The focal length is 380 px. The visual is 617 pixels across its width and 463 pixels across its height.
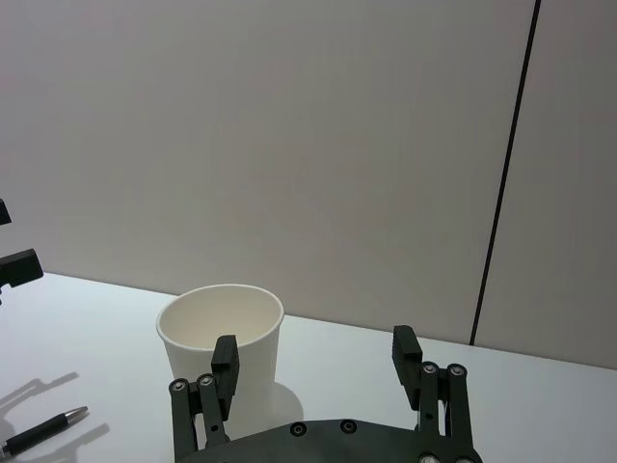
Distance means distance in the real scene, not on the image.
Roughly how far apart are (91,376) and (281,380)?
0.195 m

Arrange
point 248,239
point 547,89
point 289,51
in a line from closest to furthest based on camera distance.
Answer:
point 547,89 < point 289,51 < point 248,239

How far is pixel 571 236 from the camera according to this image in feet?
1.195

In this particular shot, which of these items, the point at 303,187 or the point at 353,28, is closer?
the point at 353,28

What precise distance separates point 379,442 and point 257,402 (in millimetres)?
166

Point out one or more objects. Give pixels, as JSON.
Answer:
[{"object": "pen holder", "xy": [220, 333]}]

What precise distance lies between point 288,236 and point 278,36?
216 millimetres

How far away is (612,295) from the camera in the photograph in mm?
373

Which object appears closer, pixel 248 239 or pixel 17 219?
pixel 248 239

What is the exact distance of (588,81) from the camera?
31.5 cm

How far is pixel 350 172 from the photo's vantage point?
40.6 cm

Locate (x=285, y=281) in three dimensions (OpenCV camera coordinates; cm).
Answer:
(-2.5, 6.2, 48.0)

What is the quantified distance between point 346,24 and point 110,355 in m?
0.421

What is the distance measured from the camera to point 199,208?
47.8 cm

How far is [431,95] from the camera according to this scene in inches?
13.99

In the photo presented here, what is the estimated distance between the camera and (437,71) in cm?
34.6

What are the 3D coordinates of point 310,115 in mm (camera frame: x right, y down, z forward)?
(5, -122, 395)

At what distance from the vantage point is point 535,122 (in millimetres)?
338
